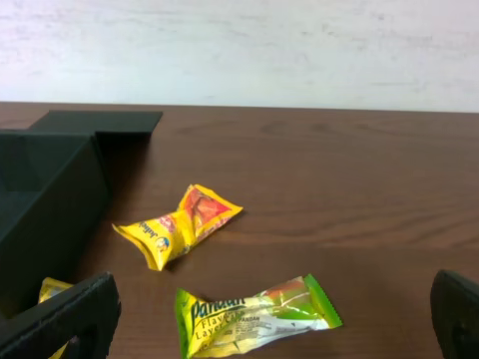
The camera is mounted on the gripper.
**Calling sorted(objects, key=lambda o: o.y) on pixel coordinates with y pointing down, which is first, the green packet seen at (227, 327) or the yellow packet seen at (165, 235)?**
the yellow packet

**Suppose a toy car drives from the yellow packet seen at (165, 235) straight to the photo's left side. Does it have to cross the middle of the photo?**
no

**Which side of the photo, top or bottom, should a crop start from so that the yellow packet seen at (165, 235) disappears before the green packet seen at (227, 327)?**
top

**Drag the yellow packet seen at (165, 235) horizontally toward the nearest side edge of the frame. Which of its sides is at the back, left or right?**
right

